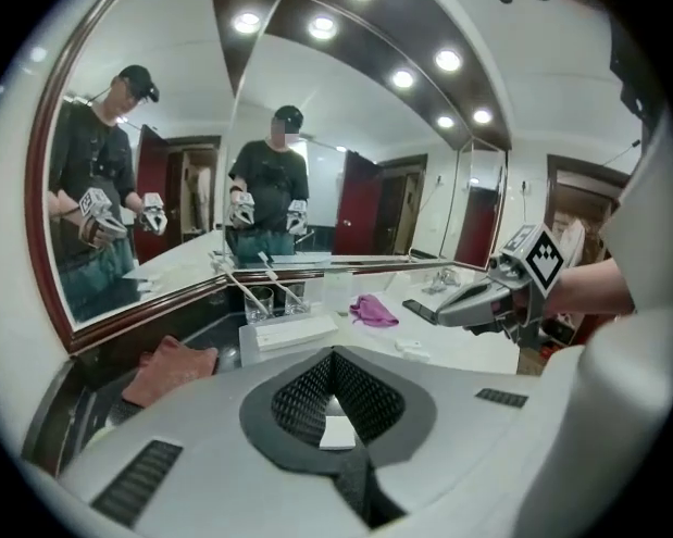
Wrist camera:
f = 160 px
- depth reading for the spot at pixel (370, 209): 2.17 meters
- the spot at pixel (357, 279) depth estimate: 0.64 meters
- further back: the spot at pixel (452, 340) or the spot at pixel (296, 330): The spot at pixel (452, 340)
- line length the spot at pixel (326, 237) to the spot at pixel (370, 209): 1.08 meters
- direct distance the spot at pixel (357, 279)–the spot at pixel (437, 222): 1.38 meters
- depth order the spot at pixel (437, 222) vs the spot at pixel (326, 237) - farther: The spot at pixel (326, 237)
